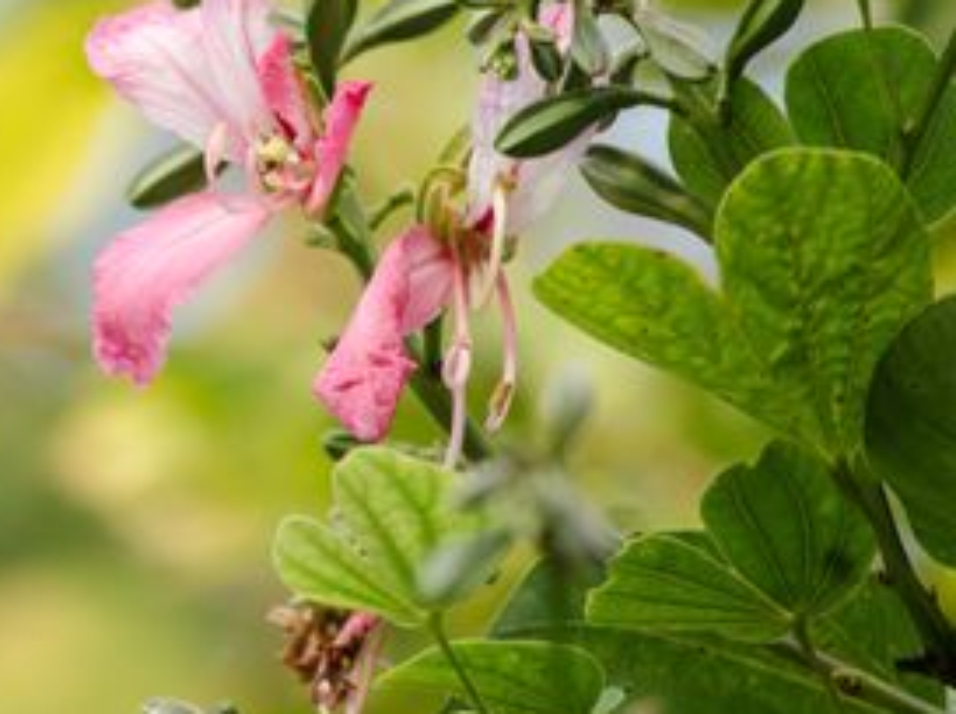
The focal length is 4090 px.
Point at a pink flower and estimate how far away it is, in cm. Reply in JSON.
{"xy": [453, 267], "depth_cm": 79.0}
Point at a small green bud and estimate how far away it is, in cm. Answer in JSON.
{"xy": [565, 120], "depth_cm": 74.5}
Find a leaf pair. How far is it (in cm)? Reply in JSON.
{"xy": [772, 295], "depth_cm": 74.1}
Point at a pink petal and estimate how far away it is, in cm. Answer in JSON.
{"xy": [383, 334], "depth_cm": 76.2}
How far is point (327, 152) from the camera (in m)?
0.78
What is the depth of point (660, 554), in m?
0.73
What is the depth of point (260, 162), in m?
0.80
